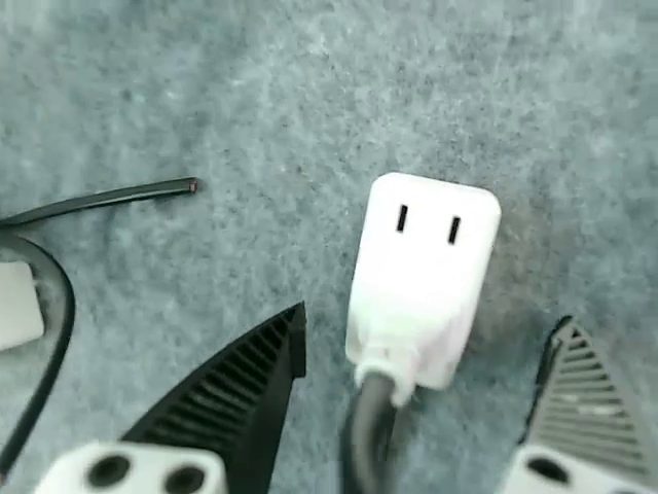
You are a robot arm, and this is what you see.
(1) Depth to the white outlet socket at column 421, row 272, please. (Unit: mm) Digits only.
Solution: 108
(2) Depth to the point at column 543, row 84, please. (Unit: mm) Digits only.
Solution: 112
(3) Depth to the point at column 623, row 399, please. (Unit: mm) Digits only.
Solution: 88
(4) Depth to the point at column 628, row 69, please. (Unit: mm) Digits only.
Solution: 105
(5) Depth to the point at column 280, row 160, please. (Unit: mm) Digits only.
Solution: 137
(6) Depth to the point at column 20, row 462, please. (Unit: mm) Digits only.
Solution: 194
